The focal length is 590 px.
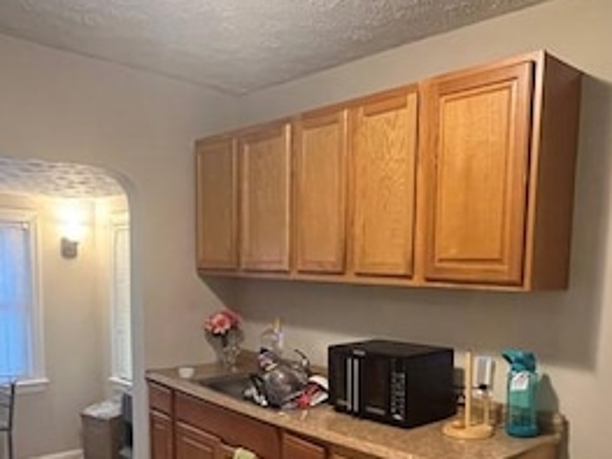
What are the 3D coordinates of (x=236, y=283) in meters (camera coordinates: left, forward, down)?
(0.43, 3.72, 0.37)

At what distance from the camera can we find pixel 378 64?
296cm

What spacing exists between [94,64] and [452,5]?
180 centimetres

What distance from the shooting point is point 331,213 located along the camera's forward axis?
2.74 meters

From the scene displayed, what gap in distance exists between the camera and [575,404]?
2083 mm

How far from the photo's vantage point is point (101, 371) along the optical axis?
5.14 meters

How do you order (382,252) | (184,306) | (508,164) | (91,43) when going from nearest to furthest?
(508,164), (382,252), (91,43), (184,306)

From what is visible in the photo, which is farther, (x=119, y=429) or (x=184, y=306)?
(x=119, y=429)

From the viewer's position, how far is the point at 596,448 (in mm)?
2002

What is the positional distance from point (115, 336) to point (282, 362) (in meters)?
2.72

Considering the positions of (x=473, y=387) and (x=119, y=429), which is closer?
(x=473, y=387)

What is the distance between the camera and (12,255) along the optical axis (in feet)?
16.1

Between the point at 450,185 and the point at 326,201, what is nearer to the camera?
the point at 450,185

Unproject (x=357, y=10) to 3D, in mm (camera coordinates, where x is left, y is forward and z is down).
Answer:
(-212, 2508, -813)

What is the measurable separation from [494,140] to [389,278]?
26.8 inches

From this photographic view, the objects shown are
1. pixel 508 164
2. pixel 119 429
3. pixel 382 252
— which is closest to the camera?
pixel 508 164

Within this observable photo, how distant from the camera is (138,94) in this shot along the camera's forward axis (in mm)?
3385

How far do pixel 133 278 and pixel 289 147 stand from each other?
1227 mm

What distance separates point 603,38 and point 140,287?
2.54m

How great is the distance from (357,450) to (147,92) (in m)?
2.29

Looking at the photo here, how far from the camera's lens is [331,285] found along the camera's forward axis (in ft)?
10.3

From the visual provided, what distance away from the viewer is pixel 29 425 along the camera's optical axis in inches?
182

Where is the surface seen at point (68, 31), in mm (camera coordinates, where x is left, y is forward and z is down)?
(1027, 2864, -816)
